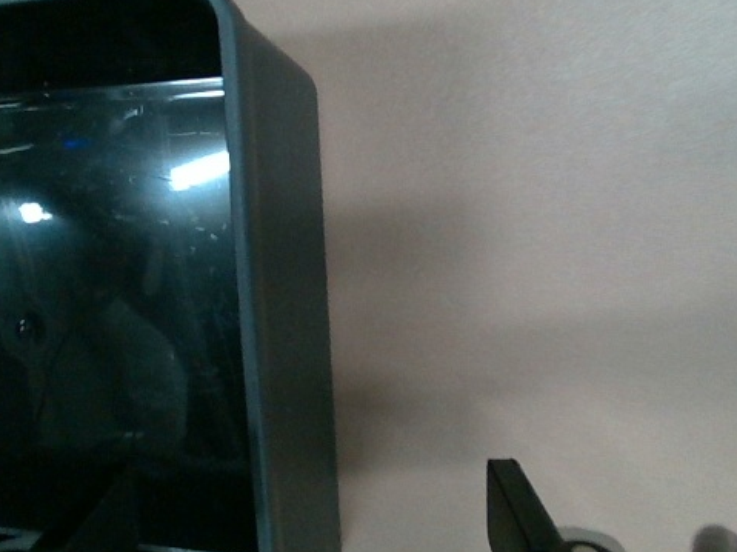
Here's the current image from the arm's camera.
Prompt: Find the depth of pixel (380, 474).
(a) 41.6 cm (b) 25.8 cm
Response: (b) 25.8 cm

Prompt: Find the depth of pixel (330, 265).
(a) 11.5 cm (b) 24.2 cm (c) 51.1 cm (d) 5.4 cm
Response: (b) 24.2 cm

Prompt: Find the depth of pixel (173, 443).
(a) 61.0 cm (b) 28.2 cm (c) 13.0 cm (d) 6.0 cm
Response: (b) 28.2 cm

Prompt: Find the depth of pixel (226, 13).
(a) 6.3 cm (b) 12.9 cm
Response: (b) 12.9 cm

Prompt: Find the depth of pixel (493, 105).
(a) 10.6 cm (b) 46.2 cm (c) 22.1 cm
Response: (c) 22.1 cm

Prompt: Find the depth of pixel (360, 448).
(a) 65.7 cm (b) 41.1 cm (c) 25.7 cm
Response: (c) 25.7 cm

